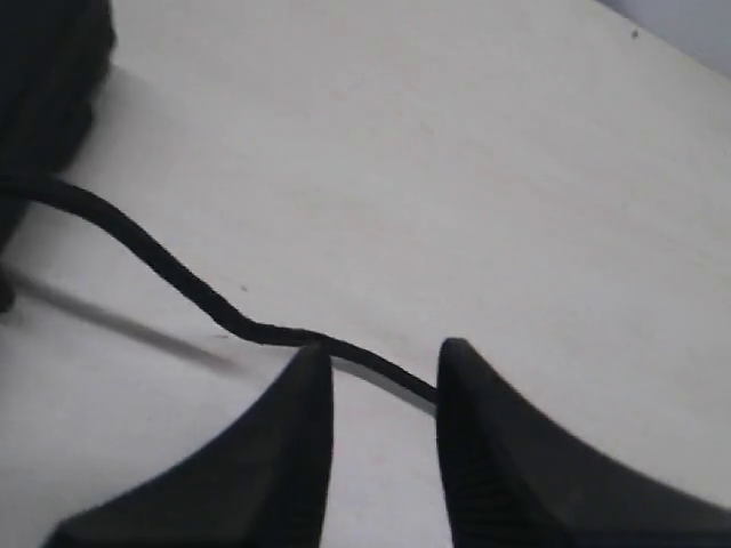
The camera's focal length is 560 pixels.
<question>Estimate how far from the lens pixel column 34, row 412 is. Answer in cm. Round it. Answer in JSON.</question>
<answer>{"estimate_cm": 20}</answer>
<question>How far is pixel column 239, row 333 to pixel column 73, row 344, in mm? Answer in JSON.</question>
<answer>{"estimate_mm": 60}</answer>
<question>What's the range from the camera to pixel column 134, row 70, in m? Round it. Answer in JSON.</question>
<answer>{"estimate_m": 0.25}</answer>
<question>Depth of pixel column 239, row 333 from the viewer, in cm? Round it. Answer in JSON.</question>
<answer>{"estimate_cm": 22}</answer>
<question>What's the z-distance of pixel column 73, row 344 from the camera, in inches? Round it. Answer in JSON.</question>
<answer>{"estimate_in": 8}</answer>
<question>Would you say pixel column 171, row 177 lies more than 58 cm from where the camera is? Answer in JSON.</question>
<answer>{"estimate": false}</answer>
